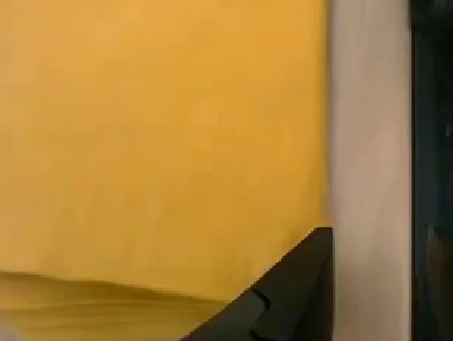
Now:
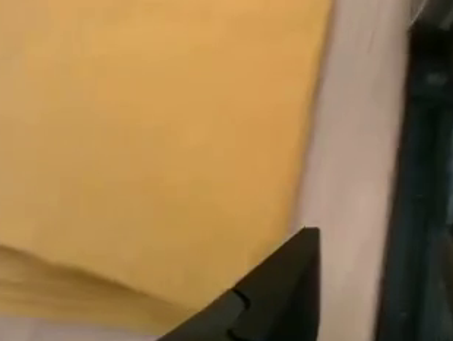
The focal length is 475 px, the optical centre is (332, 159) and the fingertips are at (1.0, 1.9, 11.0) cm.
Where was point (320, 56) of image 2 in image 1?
[326, 3]
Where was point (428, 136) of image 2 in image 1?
[445, 74]
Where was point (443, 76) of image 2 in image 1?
out of view
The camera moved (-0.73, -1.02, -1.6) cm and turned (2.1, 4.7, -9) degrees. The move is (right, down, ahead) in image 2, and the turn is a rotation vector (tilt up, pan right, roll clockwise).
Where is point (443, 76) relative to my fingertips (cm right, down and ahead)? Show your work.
Same point in image 1: out of view, so can't triangulate
Depth by eye ~ 17.1 cm
Right of the camera = (x - centre x) * depth / focal length = (443 - 332) * 17.1 / 475 = 4.0 cm
Down from the camera = (y - centre y) * depth / focal length = (76 - 159) * 17.1 / 475 = -3.0 cm
Offset = (right, down, depth) - fingertips = (4.0, -3.0, 17.1) - (1.0, 1.9, 11.0) = (3.0, -4.9, 6.1) cm
Is that point where the fingertips would close? no
